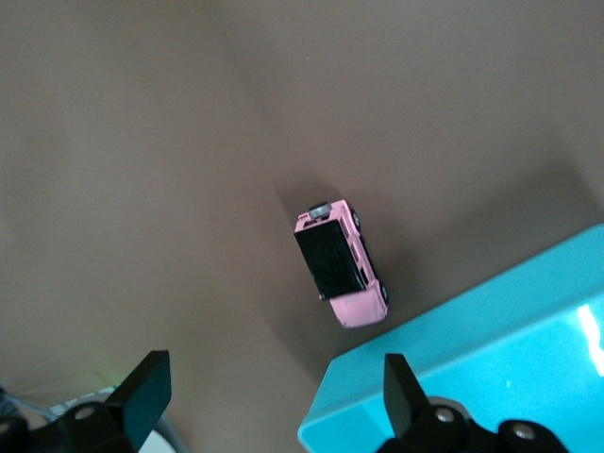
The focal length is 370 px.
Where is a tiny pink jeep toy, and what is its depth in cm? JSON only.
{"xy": [327, 230], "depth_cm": 31.7}
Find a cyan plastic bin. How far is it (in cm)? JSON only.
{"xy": [538, 363], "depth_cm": 35.1}
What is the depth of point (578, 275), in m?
0.254
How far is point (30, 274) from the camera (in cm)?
47.7
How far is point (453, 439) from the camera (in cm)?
9.4
